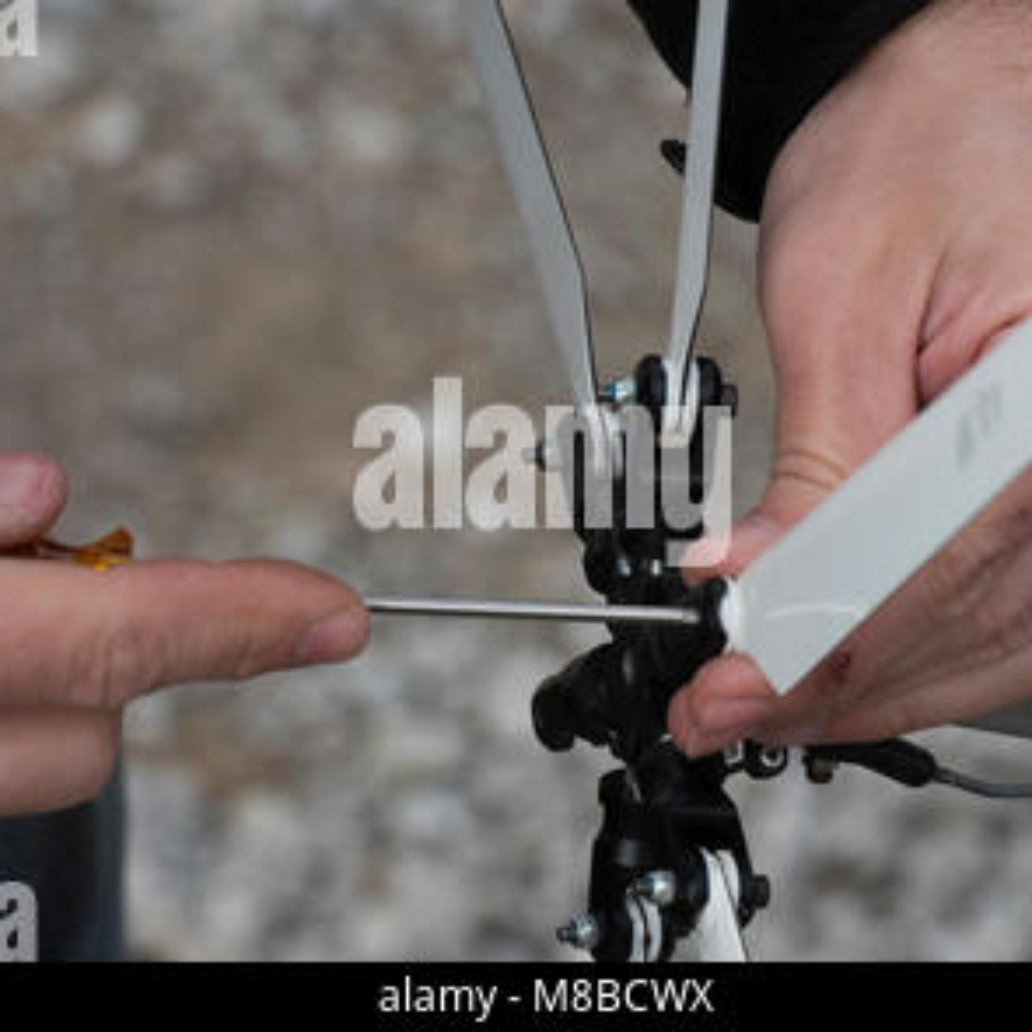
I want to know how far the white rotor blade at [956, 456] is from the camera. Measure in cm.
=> About 46.4 centimetres.
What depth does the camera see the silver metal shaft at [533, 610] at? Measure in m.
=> About 0.580 metres.
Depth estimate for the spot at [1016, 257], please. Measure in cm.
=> About 60.3 centimetres.
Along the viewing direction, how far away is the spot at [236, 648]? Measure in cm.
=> About 53.2 centimetres.
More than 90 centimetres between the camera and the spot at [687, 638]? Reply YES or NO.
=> NO.
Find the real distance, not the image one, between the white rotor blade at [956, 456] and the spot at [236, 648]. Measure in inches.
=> About 5.4 inches.
